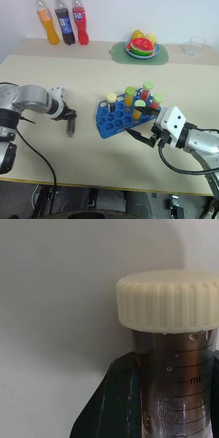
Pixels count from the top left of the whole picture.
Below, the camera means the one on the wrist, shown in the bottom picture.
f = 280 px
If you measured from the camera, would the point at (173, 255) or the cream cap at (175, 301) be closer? The cream cap at (175, 301).
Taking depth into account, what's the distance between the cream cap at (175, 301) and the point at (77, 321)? About 1.5in.
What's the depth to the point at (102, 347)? About 4.0in.
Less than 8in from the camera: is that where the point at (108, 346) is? Yes.
